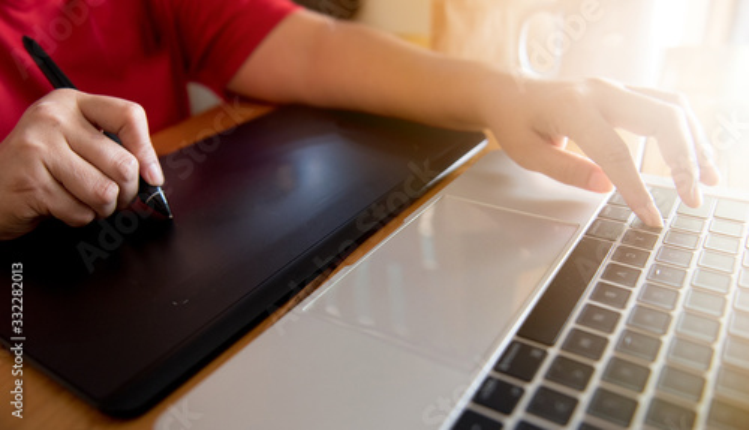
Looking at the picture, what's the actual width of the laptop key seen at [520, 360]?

15 mm

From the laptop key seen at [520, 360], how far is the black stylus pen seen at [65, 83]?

290 mm

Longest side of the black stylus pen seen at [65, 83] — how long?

120 mm

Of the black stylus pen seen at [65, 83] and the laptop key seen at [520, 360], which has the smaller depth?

the laptop key

